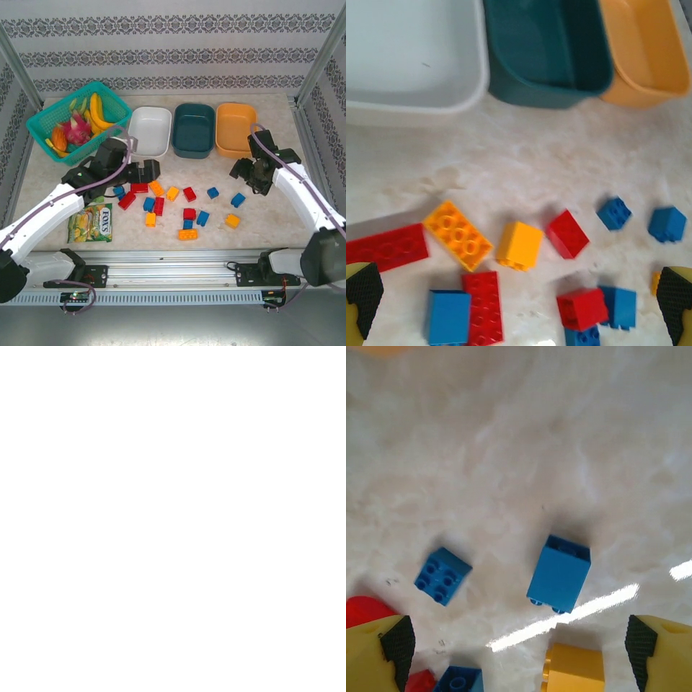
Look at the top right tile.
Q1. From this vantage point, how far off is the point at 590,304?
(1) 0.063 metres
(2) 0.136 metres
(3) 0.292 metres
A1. (3)

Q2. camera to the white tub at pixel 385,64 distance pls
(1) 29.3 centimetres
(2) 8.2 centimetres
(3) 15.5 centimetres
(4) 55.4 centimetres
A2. (1)

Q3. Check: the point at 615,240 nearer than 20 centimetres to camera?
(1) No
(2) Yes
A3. (1)

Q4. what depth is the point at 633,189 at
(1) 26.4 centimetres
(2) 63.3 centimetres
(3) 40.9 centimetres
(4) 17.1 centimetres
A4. (3)

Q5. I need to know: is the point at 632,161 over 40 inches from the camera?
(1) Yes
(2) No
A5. (2)

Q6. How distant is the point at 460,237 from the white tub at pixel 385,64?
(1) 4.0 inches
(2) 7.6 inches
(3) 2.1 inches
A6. (2)

